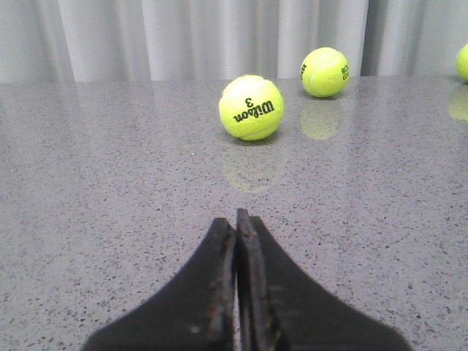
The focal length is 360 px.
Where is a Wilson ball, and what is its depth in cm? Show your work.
Position in the image: (252, 107)
Opposite edges: (219, 108), (284, 108)
Size in pixels = 284 − 219 = 65 px
Physical size ≈ 6.7 cm
Distance from the camera = focal length × physical size ÷ size in pixels = 360 × 6.7 ÷ 65 = 37.1 cm
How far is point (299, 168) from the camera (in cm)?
32.9
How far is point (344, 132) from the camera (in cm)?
40.1
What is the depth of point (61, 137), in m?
0.428
